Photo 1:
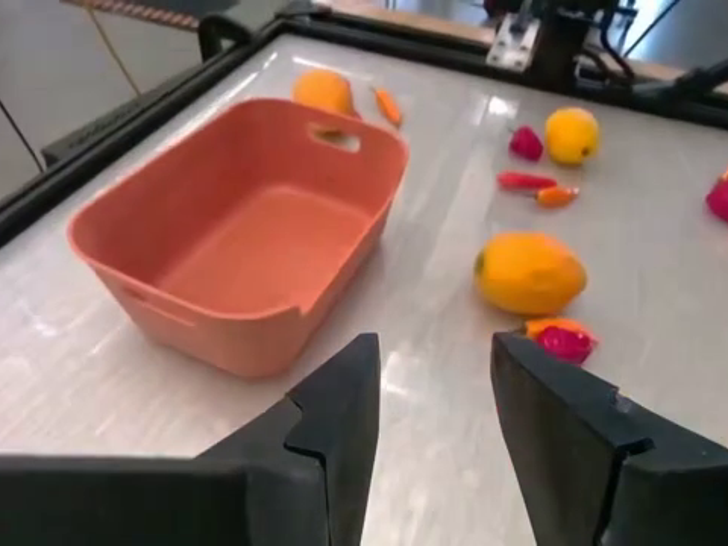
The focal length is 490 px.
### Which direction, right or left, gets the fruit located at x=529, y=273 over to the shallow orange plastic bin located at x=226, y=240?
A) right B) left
B

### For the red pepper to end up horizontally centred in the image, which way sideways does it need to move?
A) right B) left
B

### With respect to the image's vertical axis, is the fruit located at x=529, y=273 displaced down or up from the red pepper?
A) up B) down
B

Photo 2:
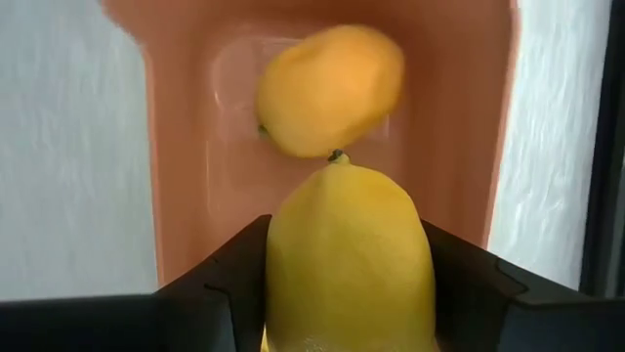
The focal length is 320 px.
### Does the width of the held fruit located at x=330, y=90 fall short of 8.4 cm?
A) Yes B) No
A

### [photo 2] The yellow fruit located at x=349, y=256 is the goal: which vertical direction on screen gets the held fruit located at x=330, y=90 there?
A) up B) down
B

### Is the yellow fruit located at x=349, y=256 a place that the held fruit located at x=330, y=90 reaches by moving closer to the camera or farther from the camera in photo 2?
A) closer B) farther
A

